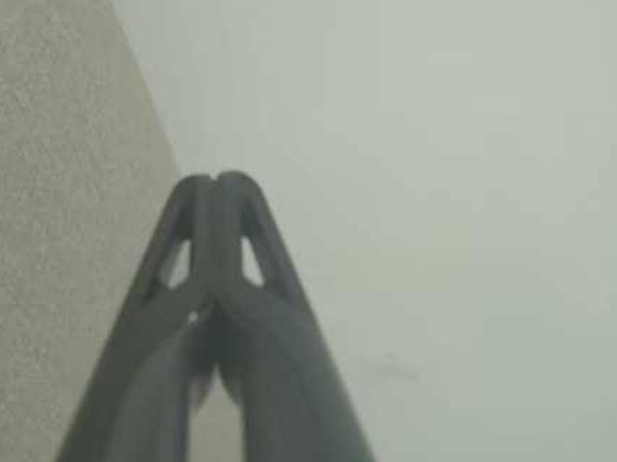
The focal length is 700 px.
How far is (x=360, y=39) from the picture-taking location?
2.100 ft

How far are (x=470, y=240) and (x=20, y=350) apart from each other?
62.2 cm

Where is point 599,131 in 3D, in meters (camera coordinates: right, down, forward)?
(0.287, -0.101, 0.721)

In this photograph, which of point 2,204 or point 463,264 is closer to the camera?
point 2,204

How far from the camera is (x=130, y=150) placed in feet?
1.230

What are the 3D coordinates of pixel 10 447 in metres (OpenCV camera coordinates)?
(-0.103, 0.074, 0.242)

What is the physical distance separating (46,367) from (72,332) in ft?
0.077

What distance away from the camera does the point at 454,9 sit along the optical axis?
0.624 metres

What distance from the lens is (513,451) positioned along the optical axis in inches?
41.99

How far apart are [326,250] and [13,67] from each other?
0.564m

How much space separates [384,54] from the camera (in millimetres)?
651

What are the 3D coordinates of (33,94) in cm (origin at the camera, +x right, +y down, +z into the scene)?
(-11.6, -5.7, 28.3)

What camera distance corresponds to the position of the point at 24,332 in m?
0.256

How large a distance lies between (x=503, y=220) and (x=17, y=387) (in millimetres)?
627

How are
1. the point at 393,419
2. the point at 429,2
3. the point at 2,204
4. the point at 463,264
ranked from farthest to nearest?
the point at 393,419 → the point at 463,264 → the point at 429,2 → the point at 2,204

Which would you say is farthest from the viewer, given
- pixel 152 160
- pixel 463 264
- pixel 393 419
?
pixel 393 419

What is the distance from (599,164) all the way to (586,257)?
129 mm

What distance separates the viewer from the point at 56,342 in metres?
0.276

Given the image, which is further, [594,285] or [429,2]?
[594,285]

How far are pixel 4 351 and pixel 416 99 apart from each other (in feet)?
1.701

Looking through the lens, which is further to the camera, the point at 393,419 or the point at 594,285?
the point at 393,419

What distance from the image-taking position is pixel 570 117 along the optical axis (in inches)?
27.85

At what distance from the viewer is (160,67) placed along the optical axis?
2.136ft
